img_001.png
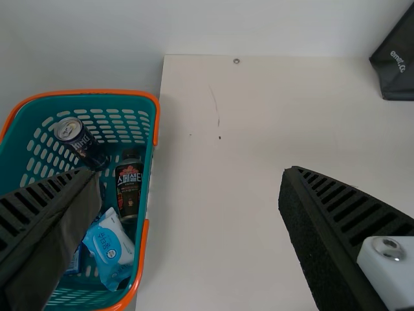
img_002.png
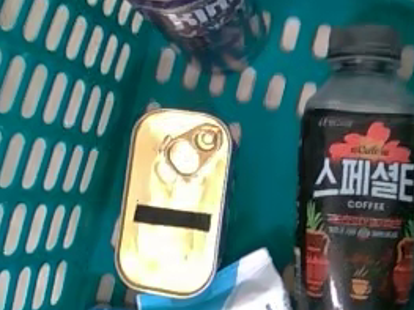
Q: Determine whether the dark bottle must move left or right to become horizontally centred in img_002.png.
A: left
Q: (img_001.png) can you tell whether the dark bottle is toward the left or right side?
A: left
